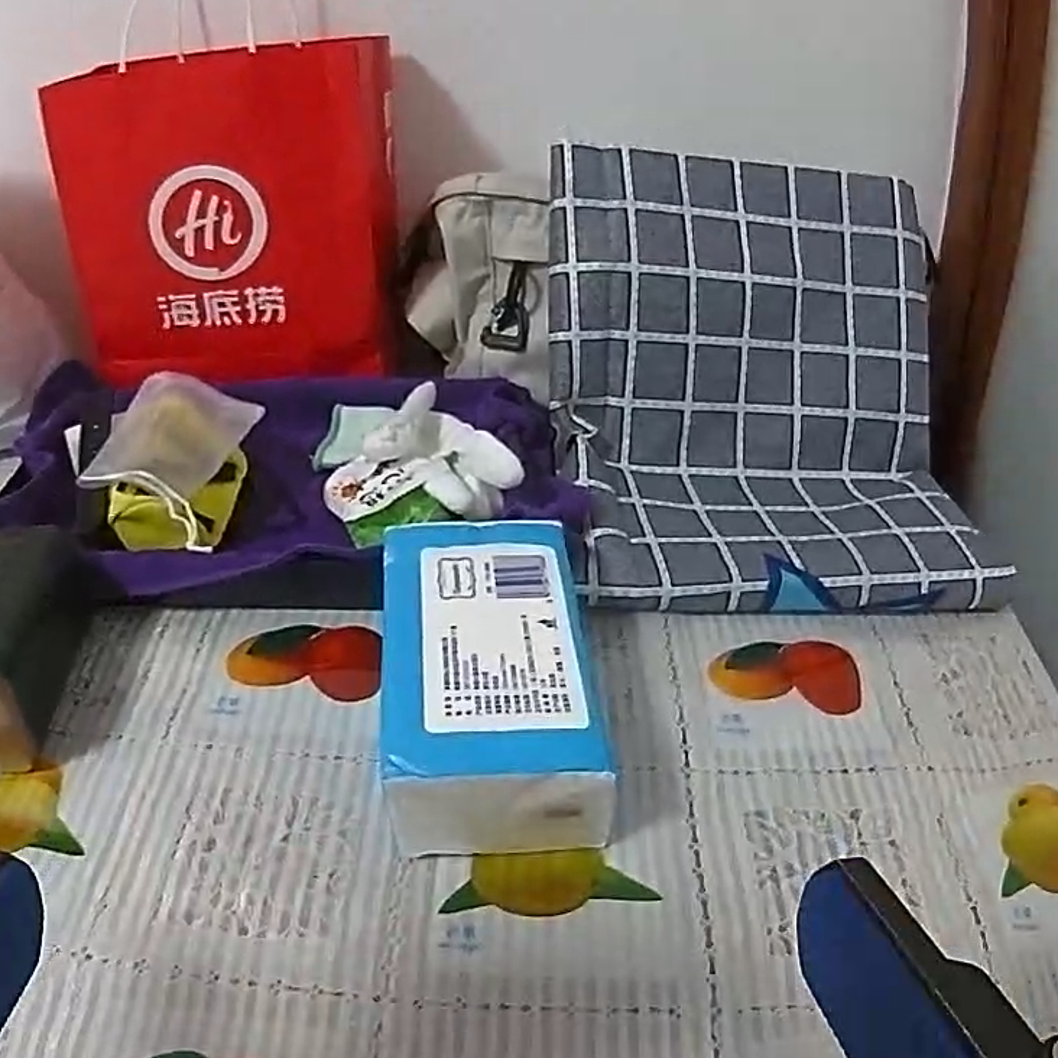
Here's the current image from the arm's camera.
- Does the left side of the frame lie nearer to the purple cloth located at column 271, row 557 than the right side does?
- Yes
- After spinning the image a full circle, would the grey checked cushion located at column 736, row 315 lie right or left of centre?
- Right
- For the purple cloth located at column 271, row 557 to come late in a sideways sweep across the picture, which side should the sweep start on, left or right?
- Right
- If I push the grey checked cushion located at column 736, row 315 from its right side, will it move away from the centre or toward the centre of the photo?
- Toward the centre
